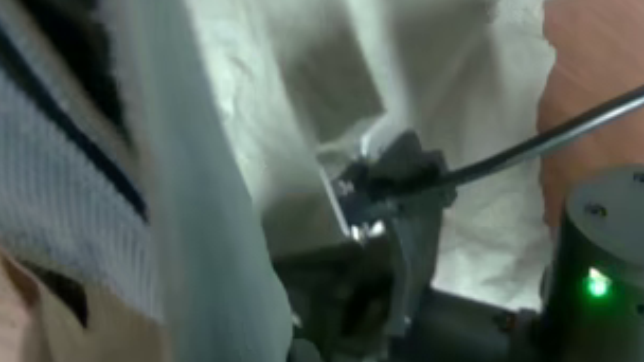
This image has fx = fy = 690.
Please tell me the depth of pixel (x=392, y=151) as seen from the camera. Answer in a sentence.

In this image, the depth of pixel (x=392, y=151) is roughly 0.268 m.

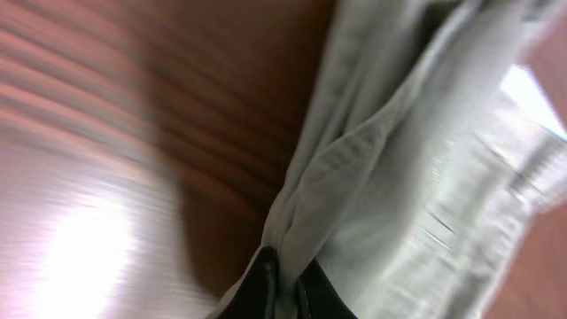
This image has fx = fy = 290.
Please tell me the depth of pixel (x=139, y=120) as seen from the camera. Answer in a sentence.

In this image, the depth of pixel (x=139, y=120) is roughly 0.135 m.

